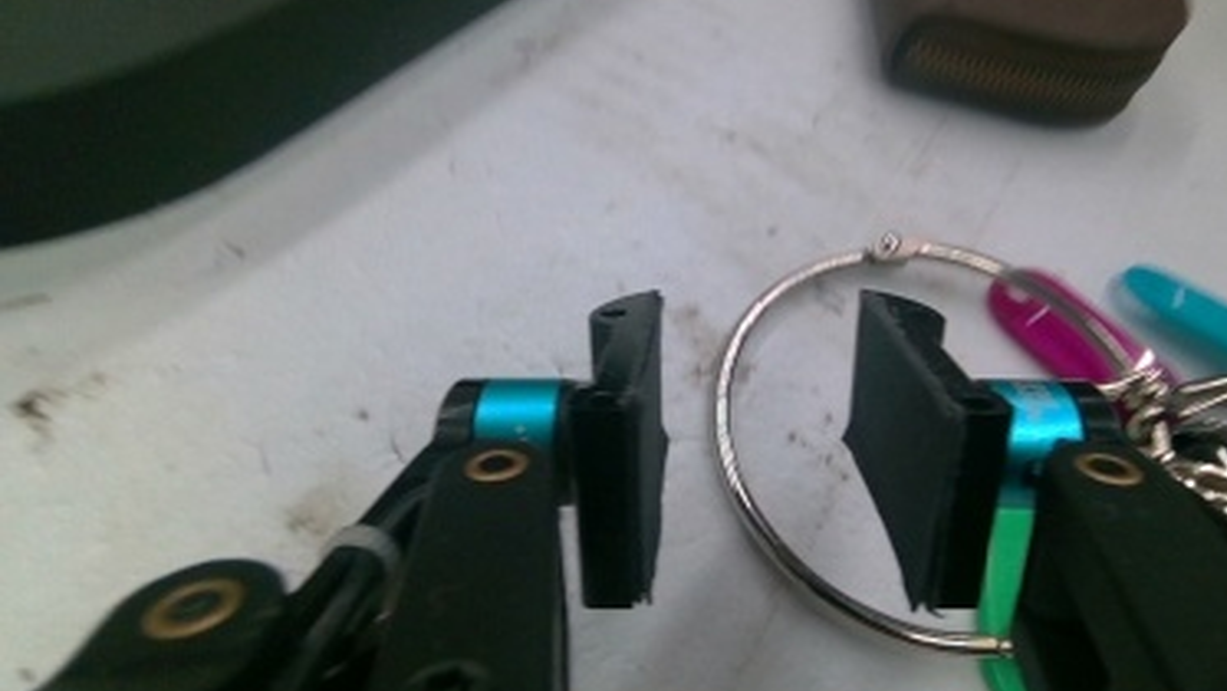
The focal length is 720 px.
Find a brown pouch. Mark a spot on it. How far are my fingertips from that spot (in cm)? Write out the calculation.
Where the fingertips would meet: at (758, 392), depth ~ 11.4 cm
Brown pouch: at (1024, 31), depth ~ 18.0 cm
Ahead = object depth - fingertip depth = 18.0 - 11.4 = 6.6 cm
Right of the fingertips ~ 7.3 cm
Down from the fingertips ~ -8.7 cm
Total distance = sqrt(ahead**2 + right**2 + down**2) = sqrt(6.6**2 + 7.3**2 + (-8.7)**2) = 13.1 cm
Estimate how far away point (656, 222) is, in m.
0.16
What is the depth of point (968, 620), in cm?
11.8
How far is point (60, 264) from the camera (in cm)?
13.3
